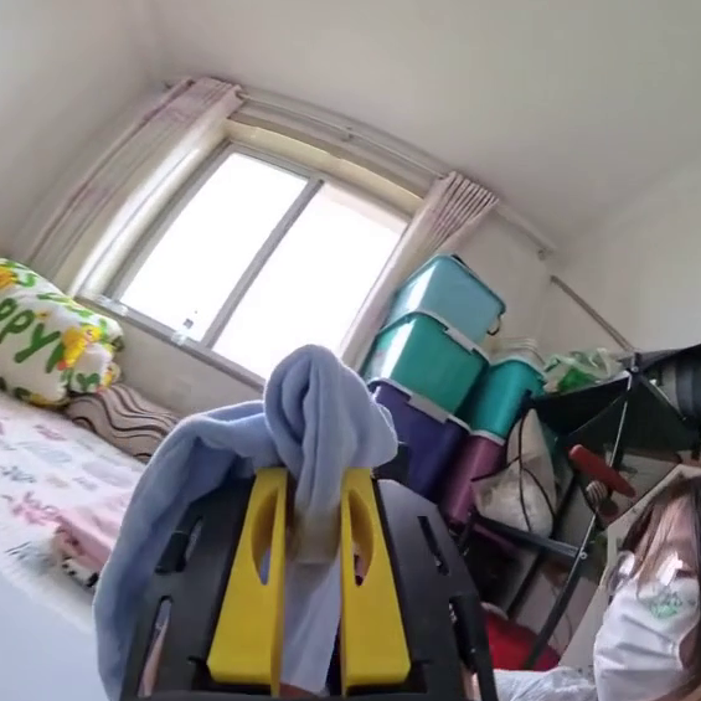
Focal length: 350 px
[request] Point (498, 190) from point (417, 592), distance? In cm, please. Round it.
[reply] 278
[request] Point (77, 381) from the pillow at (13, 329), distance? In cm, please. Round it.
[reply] 36
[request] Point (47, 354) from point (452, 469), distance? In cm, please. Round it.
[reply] 165
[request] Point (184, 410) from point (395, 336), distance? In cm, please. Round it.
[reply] 111
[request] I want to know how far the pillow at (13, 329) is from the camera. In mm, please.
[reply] 991
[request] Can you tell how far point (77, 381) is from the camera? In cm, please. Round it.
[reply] 118
